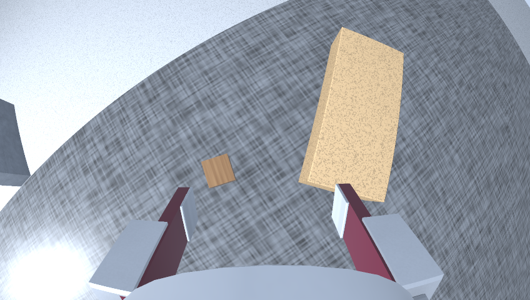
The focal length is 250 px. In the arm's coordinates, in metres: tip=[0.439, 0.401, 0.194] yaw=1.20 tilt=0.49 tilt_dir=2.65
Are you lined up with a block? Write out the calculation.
Block: at (219, 170)
Spot straight below the gripper: (256, 195)
Error right in the image ≈ -0.032 m
Error up in the image ≈ 0.022 m
Image right, in the arm's axes = (cos(yaw), sin(yaw)) = (cos(1.20), sin(1.20)) = (0.362, 0.932)
Image up, in the arm's axes = (-sin(yaw), cos(yaw)) = (-0.932, 0.362)
Move = error right × image right + error up × image up = -0.032 × (0.362, 0.932) + 0.022 × (-0.932, 0.362) = (-0.032, -0.022) m
New position = tip + move = (0.439, 0.401) + (-0.032, -0.022) = (0.407, 0.379) m
Distance to move = √((-0.032)² + (-0.022)²) = 0.039 m
Lined up (within 0.02 m)? 0.039 ≥ 0.02, so no
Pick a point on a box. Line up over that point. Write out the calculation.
Box: at (356, 117)
Spot straight below the gripper: (256, 195)
Error right in the image ≈ 0.087 m
Error up in the image ≈ 0.065 m
Image right, in the arm's axes = (cos(yaw), sin(yaw)) = (cos(1.20), sin(1.20)) = (0.362, 0.932)
Image up, in the arm's axes = (-sin(yaw), cos(yaw)) = (-0.932, 0.362)
Move = error right × image right + error up × image up = 0.087 × (0.362, 0.932) + 0.065 × (-0.932, 0.362) = (-0.029, 0.105) m
New position = tip + move = (0.439, 0.401) + (-0.029, 0.105) = (0.410, 0.506) m
Distance to move = √((-0.029)² + 0.105²) = 0.109 m
Already lined up (within 0.02 m)? 0.109 ≥ 0.02, so no
